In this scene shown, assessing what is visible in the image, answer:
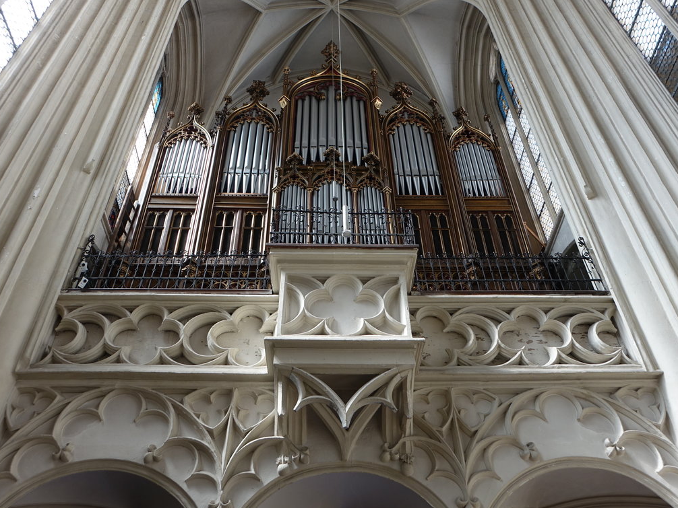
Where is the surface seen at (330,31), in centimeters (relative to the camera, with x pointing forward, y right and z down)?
(1433, -19, -504)

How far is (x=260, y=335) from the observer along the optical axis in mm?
6008

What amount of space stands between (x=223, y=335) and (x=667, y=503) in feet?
13.5

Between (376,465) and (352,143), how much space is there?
20.6ft

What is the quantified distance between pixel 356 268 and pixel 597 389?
241cm

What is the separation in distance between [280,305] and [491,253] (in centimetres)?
394

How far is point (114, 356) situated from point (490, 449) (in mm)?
3345

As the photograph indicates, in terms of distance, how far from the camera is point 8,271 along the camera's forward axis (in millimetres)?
5281

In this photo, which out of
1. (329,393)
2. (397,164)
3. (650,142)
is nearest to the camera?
(329,393)

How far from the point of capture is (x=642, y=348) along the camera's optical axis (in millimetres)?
5667

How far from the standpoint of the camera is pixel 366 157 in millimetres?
9493

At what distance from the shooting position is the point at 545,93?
762cm

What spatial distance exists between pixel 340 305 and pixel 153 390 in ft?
5.82

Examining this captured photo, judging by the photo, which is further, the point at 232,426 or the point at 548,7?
the point at 548,7

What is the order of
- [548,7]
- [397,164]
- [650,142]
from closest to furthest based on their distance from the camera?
[650,142], [548,7], [397,164]

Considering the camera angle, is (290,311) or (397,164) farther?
(397,164)

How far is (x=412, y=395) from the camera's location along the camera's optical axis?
5146 mm

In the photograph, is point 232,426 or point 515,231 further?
point 515,231

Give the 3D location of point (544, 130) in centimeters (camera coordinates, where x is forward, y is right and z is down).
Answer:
(749, 246, -148)

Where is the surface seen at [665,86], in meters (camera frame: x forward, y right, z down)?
(6.37, 3.32, -1.71)

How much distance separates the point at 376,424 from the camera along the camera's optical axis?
5.36 m

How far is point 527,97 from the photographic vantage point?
315 inches

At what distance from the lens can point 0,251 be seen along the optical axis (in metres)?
5.27
